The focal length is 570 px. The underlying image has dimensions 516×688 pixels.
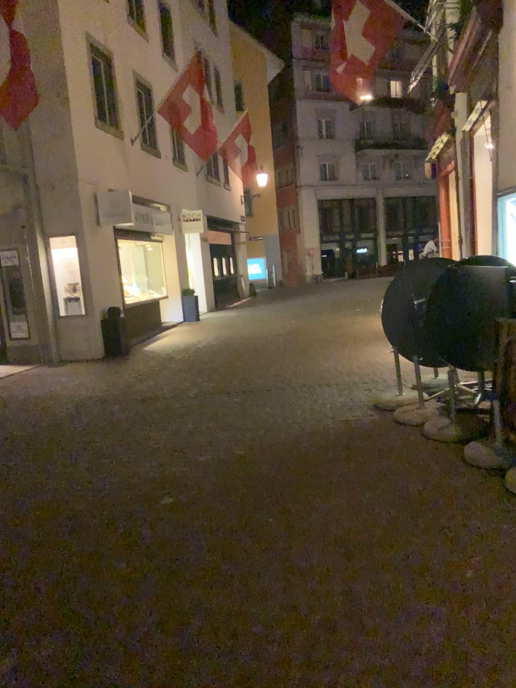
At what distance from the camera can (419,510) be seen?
10.2 feet

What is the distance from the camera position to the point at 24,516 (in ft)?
12.5

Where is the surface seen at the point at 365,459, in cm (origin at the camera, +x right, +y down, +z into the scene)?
(75, 85, 396)

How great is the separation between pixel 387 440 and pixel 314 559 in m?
1.67

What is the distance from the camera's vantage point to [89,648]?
2.38 meters

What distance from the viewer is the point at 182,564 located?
9.51 feet

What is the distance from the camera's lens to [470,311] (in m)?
4.50

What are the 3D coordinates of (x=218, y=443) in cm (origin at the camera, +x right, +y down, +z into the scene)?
(-33, 89, 477)

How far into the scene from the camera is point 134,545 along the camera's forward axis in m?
3.19

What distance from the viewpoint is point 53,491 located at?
13.6 feet

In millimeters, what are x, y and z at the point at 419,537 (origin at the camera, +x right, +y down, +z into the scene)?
(802, 993, 2828)

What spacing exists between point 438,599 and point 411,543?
1.49 ft

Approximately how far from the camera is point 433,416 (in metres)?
4.57

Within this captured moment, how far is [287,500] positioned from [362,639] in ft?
4.37

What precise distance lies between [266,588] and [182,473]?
1731 millimetres

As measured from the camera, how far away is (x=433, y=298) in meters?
4.79

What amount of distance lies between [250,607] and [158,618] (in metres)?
0.40
